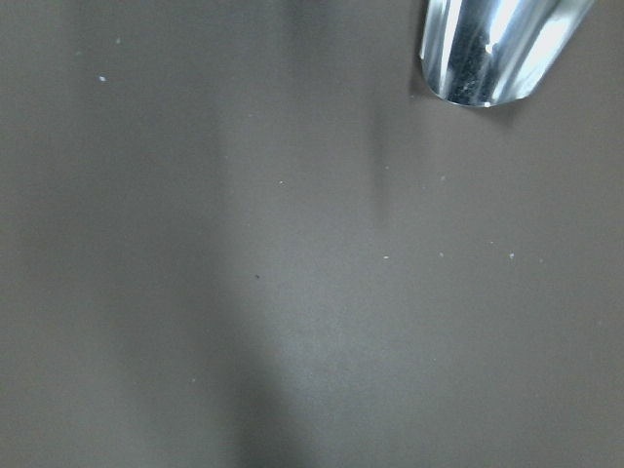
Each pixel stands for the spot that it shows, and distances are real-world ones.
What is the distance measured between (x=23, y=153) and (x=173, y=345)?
0.482 feet

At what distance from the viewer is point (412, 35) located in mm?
266

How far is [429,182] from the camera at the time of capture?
0.926 ft

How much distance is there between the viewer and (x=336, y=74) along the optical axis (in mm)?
268

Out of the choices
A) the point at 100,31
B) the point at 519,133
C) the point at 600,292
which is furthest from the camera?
the point at 600,292

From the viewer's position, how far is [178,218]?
0.911 feet

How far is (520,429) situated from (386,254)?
0.529 feet

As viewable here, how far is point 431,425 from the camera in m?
0.313

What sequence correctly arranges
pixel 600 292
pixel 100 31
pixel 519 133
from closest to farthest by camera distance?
pixel 100 31 < pixel 519 133 < pixel 600 292

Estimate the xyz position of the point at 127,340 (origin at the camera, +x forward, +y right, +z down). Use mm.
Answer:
(290, -120, 70)

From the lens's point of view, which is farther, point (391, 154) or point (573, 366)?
point (573, 366)

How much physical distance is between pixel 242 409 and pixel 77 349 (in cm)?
11.3

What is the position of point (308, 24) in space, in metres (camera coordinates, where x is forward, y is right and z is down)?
(0.262, -0.003, -0.121)

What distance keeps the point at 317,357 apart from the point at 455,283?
10.3 centimetres

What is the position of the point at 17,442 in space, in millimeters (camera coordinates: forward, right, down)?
(298, -197, 140)

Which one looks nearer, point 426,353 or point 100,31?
point 100,31

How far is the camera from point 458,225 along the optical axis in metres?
0.288

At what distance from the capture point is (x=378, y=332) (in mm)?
298

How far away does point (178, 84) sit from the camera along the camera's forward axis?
264 millimetres

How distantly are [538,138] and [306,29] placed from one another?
0.157 meters

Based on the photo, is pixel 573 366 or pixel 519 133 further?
pixel 573 366

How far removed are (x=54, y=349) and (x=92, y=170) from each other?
4.68 inches

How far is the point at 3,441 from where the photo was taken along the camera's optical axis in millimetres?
298
